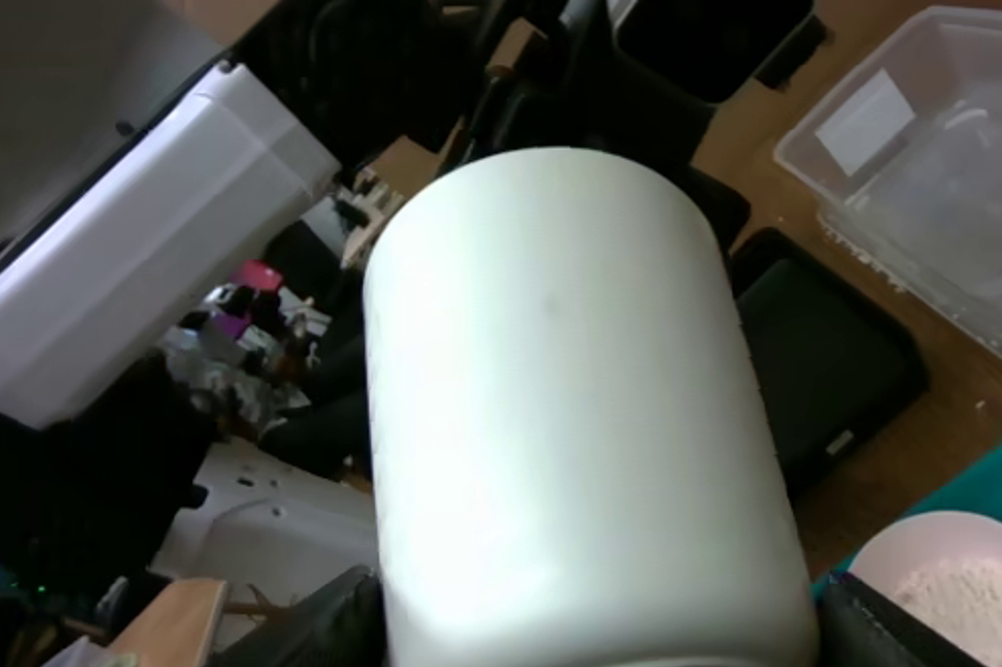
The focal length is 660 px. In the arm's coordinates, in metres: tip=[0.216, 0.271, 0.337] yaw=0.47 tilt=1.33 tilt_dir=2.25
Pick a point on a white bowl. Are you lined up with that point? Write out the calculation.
White bowl: pixel (929, 538)
Spot straight below the gripper: (594, 603)
Offset right in the image ≈ -0.014 m, after correcting for the viewing angle (in raw pixels, the point is right of the landing spot)
Offset up in the image ≈ 0.167 m
Image right, in the arm's axes = (cos(yaw), sin(yaw)) = (cos(0.47), sin(0.47)) = (0.892, 0.453)
Image up, in the arm's axes = (-sin(yaw), cos(yaw)) = (-0.453, 0.892)
Move = offset right × image right + offset up × image up = -0.014 × (0.892, 0.453) + 0.167 × (-0.453, 0.892) = (-0.088, 0.143) m
Target = tip + move = (0.216, 0.271) + (-0.088, 0.143) = (0.128, 0.414) m
Distance to move = √((-0.088)² + 0.143²) = 0.168 m
Lined up (within 0.02 m)? 0.168 ≥ 0.02, so no
